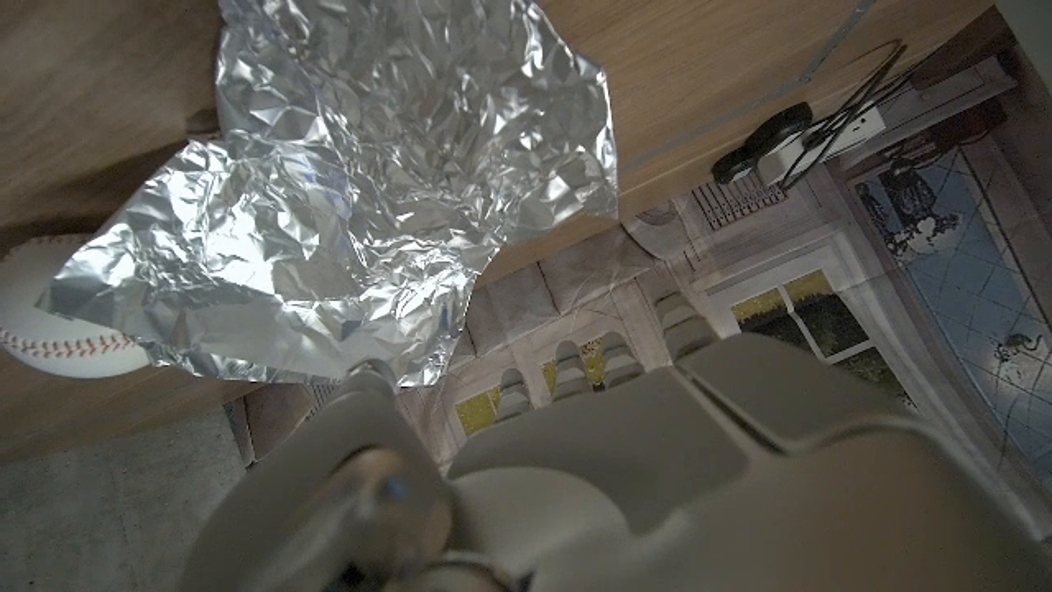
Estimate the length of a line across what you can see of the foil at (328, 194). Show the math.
Actual size ≈ 21.4 cm
Opposite edges: (133, 194), (617, 194)
Apparent size = 617 − 133 = 484 px
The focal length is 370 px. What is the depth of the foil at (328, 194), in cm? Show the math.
Distance from the camera = focal length × actual size / apparent size = 370 × 21.4 / 484 = 16.4 cm
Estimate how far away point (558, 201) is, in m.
0.183
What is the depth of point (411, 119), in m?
0.130
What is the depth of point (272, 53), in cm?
13.6
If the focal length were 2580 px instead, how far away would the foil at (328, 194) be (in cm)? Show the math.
Distance from the camera = focal length × actual size / apparent size = 2580 × 21.4 / 484 = 114.1 cm
